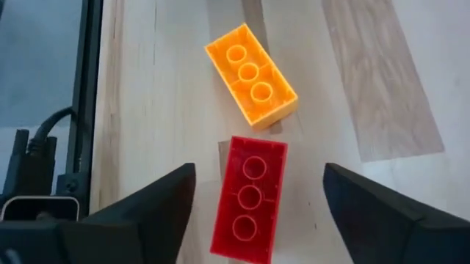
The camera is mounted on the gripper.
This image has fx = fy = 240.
Prompt: For this frame, decide whether the end effector is aligned with the orange brick seen at (250, 81) to within 2.5 cm. Answer yes or no.
Response: no

Prompt: How should I move — left/right, up/down — so the gripper aims at the red brick seen at (250, 198)? (Unit: cm)
Response: left by 0.4 cm; down by 1.9 cm

Prompt: would 8 cm of forward travel leave the gripper short of the orange brick seen at (250, 81)
Answer yes or no.
Response: no

Prompt: What is the depth gap between the gripper fingertips and the red brick seen at (250, 198), along the approach direction only? (Unit: cm)
Response: about 0.8 cm

